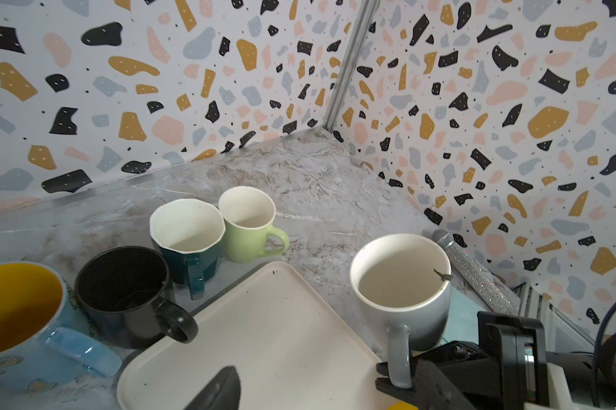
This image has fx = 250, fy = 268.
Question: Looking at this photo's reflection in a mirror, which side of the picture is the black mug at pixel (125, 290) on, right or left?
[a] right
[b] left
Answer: [a]

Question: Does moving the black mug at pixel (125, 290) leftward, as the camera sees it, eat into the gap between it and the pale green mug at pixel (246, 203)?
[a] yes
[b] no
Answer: [b]

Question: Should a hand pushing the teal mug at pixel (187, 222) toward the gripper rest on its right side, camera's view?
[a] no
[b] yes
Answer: [a]

